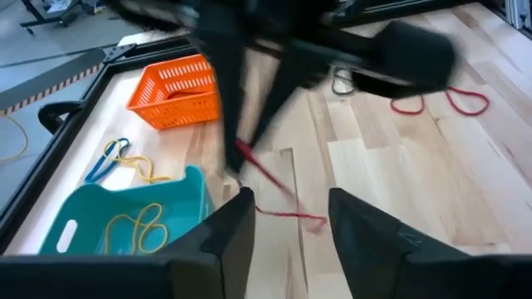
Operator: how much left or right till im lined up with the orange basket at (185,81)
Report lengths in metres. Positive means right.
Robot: -0.152
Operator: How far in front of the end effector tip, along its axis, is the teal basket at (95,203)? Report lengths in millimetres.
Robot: 163
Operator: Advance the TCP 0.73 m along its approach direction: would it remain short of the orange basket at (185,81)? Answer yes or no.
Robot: no
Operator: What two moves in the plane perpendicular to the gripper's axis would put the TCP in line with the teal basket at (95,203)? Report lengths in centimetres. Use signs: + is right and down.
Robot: [-20.4, 10.1]
